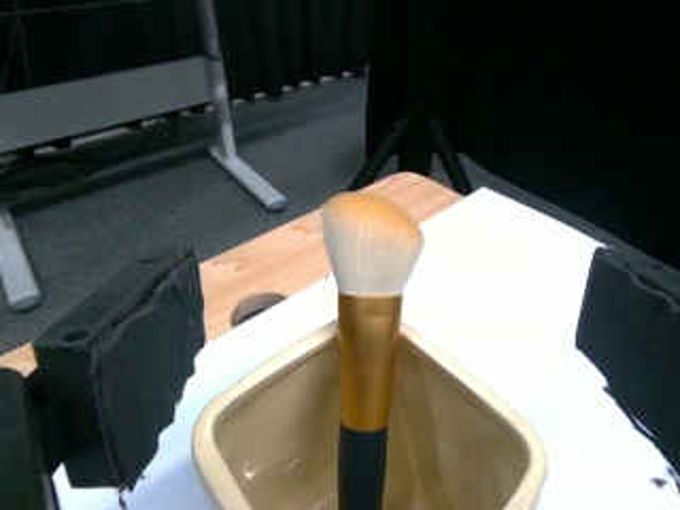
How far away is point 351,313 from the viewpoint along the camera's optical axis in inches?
5.85

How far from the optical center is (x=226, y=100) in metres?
1.558

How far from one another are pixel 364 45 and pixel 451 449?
257.4 cm

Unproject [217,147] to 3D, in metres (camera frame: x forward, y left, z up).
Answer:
(1.778, 0.471, 0.414)

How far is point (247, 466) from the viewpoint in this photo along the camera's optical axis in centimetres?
15.9

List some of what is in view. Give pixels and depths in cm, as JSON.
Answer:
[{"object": "cream cup", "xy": [502, 436], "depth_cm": 14.0}, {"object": "makeup brush", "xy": [368, 330], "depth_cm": 14.8}]

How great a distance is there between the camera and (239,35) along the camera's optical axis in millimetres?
1983

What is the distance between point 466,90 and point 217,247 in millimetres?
877

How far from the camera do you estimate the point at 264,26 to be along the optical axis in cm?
202.8

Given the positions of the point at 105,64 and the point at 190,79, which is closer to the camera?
the point at 190,79

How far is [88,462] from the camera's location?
2.63 inches

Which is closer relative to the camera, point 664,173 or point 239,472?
point 239,472

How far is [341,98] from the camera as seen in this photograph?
226.6cm

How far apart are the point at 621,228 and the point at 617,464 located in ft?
3.685

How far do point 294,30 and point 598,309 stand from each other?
2319mm

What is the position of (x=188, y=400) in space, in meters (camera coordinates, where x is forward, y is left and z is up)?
(0.264, 0.087, -0.084)

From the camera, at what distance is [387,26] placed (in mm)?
1324

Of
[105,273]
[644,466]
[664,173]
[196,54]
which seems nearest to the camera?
[644,466]
